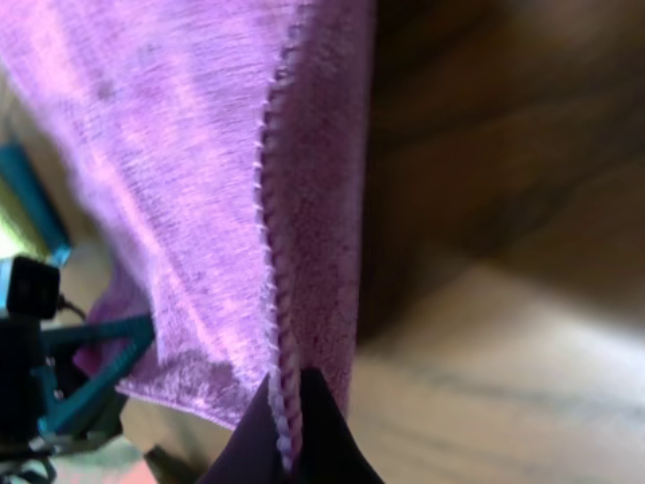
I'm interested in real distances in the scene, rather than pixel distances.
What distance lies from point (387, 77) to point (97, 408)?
248 millimetres

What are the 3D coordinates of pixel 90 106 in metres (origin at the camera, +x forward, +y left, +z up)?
(0.201, 0.112, 0.065)

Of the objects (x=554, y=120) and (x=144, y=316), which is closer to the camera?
(x=554, y=120)

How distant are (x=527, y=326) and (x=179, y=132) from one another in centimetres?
12.6

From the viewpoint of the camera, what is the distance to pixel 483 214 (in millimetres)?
91

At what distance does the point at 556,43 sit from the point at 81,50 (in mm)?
187

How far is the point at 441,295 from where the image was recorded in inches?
4.26

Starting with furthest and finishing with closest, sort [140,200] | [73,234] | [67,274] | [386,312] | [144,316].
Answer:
1. [67,274]
2. [73,234]
3. [144,316]
4. [140,200]
5. [386,312]

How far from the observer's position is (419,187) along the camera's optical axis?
9.9 cm

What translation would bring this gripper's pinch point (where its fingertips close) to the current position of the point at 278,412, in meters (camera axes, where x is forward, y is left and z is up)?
(-0.027, 0.000, 0.008)

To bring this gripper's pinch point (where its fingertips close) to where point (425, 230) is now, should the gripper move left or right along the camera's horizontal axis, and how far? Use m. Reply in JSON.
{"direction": "right", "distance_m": 0.031}

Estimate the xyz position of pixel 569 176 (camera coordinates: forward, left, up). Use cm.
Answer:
(7.7, -4.2, 1.1)

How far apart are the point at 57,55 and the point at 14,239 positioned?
0.825ft

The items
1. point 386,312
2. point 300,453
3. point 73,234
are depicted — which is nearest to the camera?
point 300,453

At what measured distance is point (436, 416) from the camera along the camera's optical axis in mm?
130

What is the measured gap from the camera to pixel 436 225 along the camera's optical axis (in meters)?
0.100

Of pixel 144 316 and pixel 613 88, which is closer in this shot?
pixel 613 88

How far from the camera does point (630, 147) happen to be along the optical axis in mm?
69

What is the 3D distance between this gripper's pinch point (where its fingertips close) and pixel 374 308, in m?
0.043

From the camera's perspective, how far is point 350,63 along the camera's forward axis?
0.091m

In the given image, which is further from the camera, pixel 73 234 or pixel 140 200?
pixel 73 234

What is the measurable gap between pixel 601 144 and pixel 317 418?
6.3 centimetres

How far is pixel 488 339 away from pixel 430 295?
0.054 ft

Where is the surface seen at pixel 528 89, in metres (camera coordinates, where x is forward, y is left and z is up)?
(0.075, -0.034, 0.026)

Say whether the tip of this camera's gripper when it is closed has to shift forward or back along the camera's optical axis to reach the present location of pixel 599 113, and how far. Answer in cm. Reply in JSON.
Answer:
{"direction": "back", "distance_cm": 2.5}

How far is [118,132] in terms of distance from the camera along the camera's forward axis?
0.628 feet

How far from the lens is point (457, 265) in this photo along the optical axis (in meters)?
0.101
